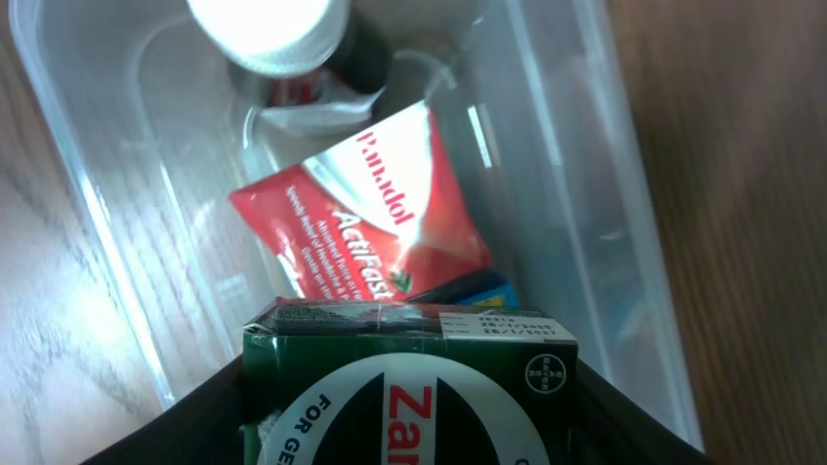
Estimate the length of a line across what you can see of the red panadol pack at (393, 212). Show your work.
True size ~ 7.3 cm
Edges: (285, 265), (455, 183)
Size in the image = sqrt((455 - 285)**2 + (265 - 183)**2) = 189 px
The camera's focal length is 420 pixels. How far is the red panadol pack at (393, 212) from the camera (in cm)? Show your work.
Depth = focal length * true size / size in the image = 420 * 7.3 / 189 = 16.2 cm
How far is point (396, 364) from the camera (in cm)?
7.5
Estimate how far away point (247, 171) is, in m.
0.19
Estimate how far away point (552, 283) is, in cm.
21.4
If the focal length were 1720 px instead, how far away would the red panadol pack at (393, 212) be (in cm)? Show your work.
Depth = focal length * true size / size in the image = 1720 * 7.3 / 189 = 66.4 cm
